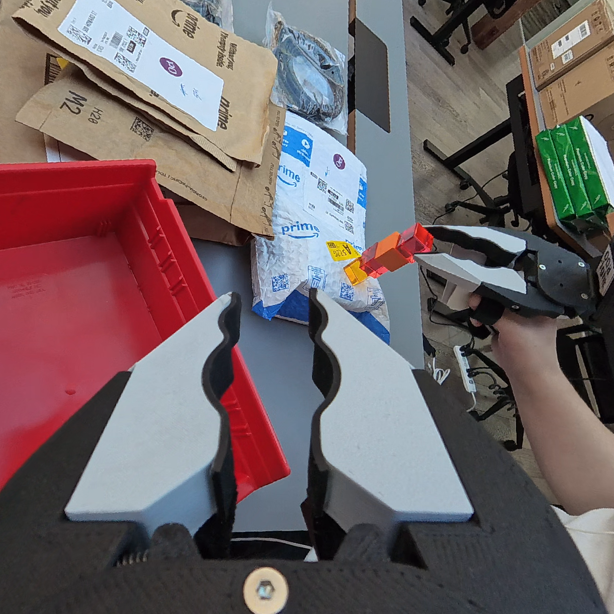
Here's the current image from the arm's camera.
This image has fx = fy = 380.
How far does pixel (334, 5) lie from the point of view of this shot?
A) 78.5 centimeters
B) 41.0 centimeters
A) 78.5 centimeters
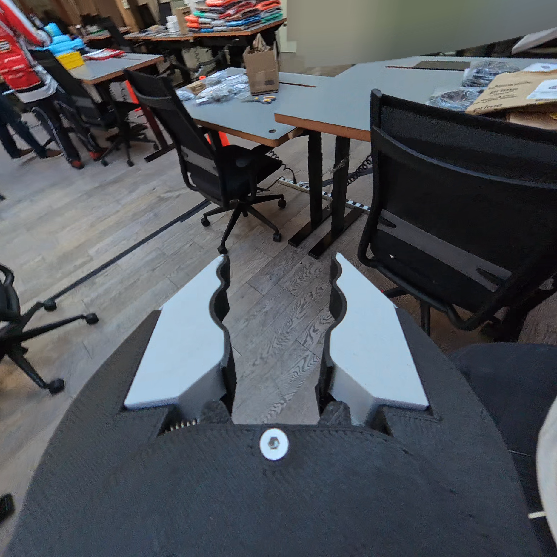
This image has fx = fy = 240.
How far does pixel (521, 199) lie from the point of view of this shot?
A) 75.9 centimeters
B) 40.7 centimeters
B) 40.7 centimeters
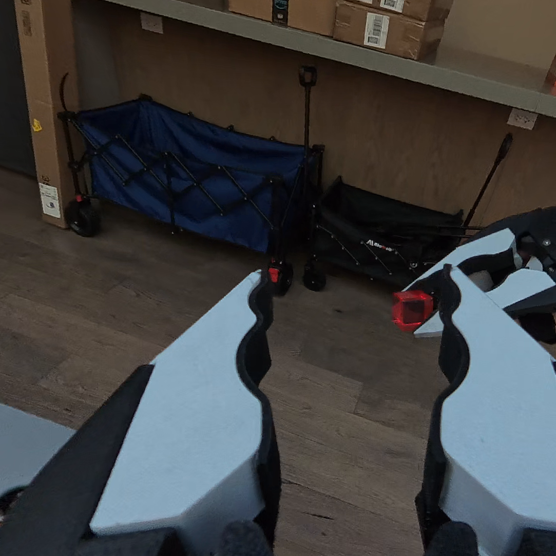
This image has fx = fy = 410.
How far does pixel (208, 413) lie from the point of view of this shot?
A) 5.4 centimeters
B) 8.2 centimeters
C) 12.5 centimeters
B) 8.2 centimeters
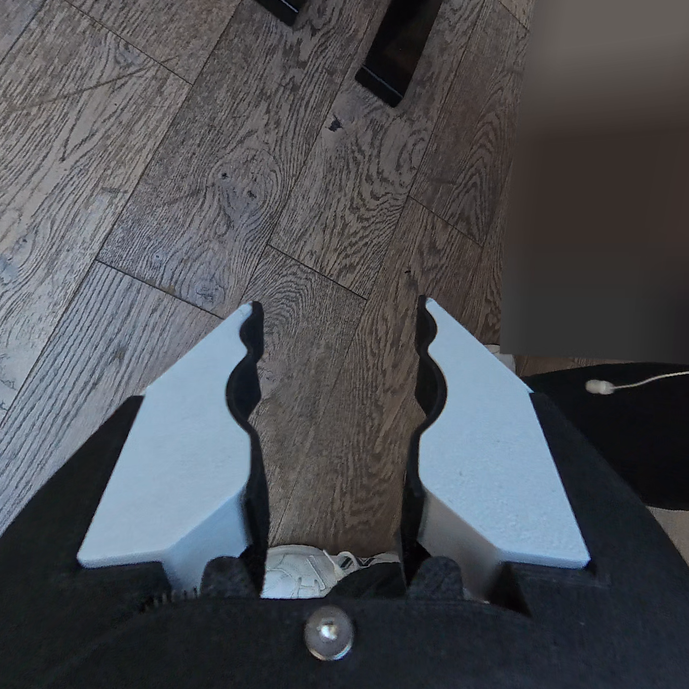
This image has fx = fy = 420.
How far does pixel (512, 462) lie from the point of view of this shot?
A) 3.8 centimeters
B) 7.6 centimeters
B) 7.6 centimeters
